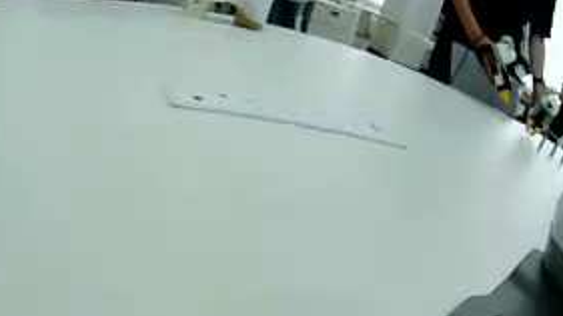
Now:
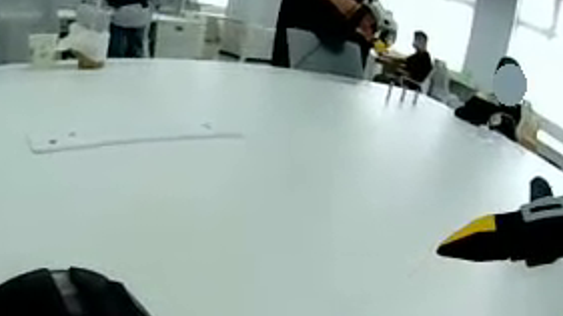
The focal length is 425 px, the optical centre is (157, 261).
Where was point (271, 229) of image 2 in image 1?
[439, 286]
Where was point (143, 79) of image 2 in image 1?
[304, 54]
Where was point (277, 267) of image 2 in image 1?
out of view
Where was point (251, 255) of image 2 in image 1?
out of view
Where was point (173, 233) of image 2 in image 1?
[329, 262]
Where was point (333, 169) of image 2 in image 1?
[498, 220]
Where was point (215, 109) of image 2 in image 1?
[379, 109]
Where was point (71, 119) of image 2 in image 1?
[219, 77]
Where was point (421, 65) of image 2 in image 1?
out of view
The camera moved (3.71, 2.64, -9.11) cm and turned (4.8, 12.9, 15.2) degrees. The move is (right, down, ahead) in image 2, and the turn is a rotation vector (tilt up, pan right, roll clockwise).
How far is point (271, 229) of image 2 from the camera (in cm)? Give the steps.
Match in image 1: (439, 286)
Lens distortion: too large to triangulate
Estimated depth ~ 39.6 cm
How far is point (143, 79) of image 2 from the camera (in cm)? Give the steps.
Match in image 1: (304, 54)
Lens distortion: too large to triangulate
Estimated depth ~ 89.2 cm
